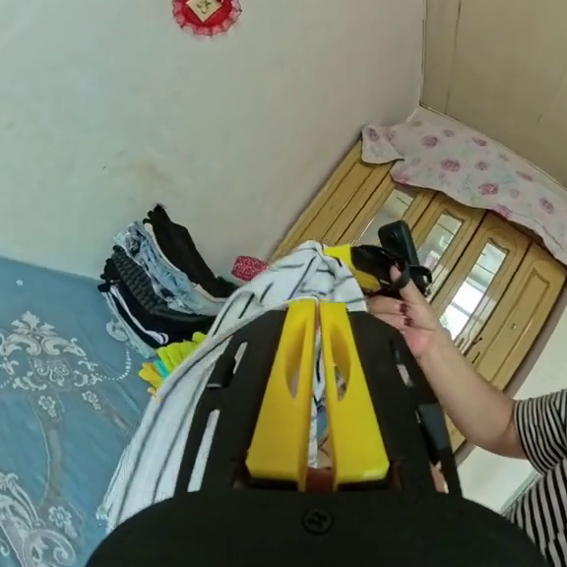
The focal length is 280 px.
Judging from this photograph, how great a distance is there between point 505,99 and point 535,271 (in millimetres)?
1998

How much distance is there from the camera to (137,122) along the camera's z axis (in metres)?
1.027

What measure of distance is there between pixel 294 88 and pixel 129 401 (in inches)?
74.34

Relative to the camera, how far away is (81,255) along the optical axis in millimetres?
1141

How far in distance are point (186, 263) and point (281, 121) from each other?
1215 mm

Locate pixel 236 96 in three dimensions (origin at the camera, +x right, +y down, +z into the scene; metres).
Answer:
(-0.277, -1.011, 1.322)

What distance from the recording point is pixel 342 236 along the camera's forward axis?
7.522ft

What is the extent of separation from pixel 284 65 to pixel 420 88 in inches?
98.57

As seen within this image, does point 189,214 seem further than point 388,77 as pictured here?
No

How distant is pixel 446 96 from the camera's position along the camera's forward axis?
8.689ft

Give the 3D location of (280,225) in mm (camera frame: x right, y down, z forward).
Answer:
(-36, -508, 2421)

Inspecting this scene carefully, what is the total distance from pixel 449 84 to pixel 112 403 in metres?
4.066

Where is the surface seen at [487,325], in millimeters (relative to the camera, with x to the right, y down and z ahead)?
(1617, 304, 1791)

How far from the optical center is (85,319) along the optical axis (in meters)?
0.943

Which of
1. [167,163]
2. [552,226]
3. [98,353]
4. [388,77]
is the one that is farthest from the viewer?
[388,77]

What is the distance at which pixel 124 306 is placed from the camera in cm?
112.8

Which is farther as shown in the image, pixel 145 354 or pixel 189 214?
pixel 189 214

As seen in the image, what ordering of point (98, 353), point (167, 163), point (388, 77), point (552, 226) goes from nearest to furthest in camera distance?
point (98, 353), point (167, 163), point (552, 226), point (388, 77)

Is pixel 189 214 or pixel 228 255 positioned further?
pixel 228 255

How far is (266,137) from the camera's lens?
66.03 inches

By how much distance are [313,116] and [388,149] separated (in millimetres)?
845

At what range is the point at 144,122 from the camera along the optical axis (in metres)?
1.052

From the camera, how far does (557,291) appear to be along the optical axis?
1.583m
